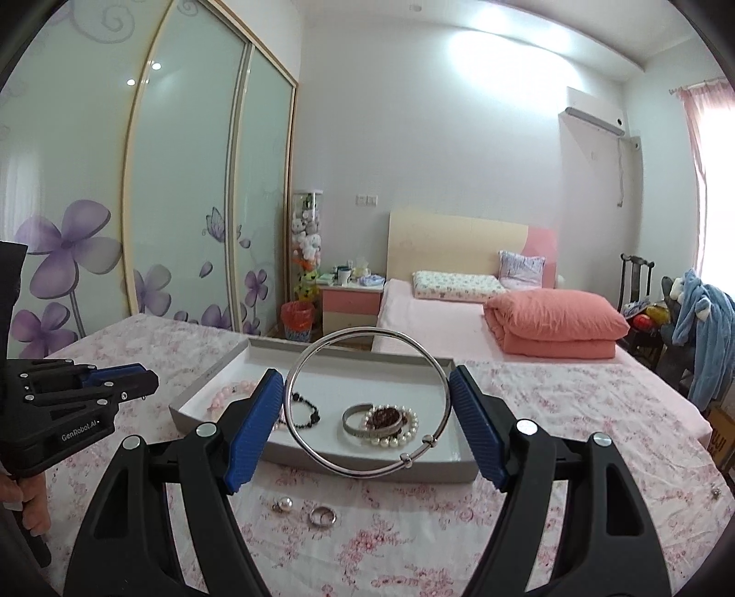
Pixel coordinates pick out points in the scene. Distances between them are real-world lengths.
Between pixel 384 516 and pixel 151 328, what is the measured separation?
60.1 centimetres

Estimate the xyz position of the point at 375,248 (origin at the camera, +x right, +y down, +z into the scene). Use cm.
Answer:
(6.6, -41.6, 233.6)

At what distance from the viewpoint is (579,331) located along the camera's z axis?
3.267 ft

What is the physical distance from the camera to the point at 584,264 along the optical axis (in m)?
2.10

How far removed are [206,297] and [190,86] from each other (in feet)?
3.79

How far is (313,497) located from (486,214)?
2.37 metres

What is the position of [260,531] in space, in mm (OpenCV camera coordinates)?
(-85, 185, 156)

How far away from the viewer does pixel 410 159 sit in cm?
211.9

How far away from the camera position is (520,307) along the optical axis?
1.12 metres

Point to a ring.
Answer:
(323, 515)

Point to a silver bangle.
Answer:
(368, 469)

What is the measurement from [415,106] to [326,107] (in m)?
0.77

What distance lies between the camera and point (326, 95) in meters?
2.04

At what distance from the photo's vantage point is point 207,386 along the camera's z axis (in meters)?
0.32

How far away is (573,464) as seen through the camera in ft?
0.18

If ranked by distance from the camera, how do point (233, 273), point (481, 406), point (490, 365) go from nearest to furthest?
1. point (481, 406)
2. point (490, 365)
3. point (233, 273)

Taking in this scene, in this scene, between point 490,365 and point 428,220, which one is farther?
point 428,220

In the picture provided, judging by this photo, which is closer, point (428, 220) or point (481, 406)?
point (481, 406)

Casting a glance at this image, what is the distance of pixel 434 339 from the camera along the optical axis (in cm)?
129.2
